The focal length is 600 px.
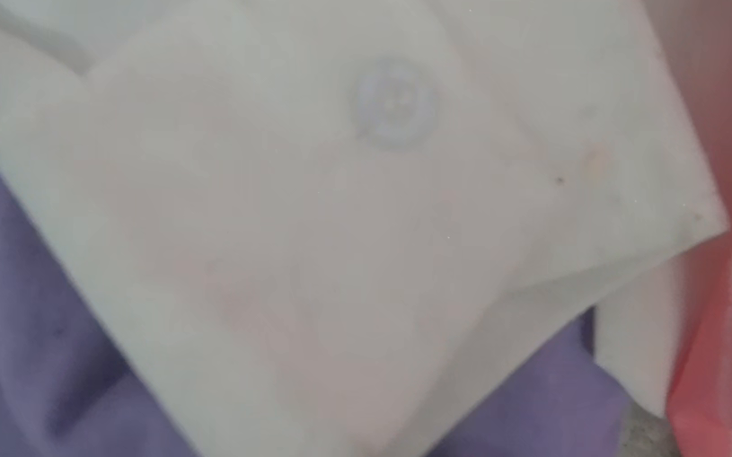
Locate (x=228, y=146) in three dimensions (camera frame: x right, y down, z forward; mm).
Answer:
(-18, -10, 79)

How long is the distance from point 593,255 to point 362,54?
46 millimetres

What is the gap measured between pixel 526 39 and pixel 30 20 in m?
0.071

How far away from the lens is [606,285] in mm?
97

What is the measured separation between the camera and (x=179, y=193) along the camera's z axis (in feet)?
0.243

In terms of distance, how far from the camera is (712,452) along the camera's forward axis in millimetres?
123

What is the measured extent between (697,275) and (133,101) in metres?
0.100

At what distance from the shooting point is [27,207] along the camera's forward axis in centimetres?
7.0

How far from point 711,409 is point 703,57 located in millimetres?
62

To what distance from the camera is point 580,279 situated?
9.5cm

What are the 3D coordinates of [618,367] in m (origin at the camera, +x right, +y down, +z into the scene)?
(0.050, 0.026, 0.119)

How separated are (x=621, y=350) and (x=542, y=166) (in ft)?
0.156

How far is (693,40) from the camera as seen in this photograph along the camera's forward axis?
0.338 ft

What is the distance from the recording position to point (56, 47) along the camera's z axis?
77 mm

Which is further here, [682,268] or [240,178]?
[682,268]

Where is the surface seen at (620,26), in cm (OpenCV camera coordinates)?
(4.1, -3.0, 9.7)

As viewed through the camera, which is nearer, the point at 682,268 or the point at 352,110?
the point at 352,110

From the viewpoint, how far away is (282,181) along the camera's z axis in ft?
0.260

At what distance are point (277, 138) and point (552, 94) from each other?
0.044 meters

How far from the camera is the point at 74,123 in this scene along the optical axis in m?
0.074

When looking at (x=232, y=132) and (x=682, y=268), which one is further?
(x=682, y=268)
